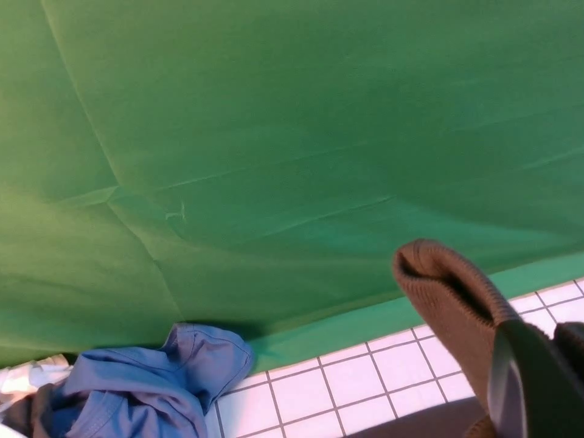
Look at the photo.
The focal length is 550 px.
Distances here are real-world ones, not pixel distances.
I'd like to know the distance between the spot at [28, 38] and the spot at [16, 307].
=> 20.2 cm.
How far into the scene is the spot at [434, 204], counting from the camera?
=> 42.1 cm.
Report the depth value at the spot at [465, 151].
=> 38.6 cm.
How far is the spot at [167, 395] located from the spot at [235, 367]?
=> 6.1 cm.
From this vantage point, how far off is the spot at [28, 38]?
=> 26.4 cm.
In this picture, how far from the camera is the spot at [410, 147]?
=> 37.1 cm.
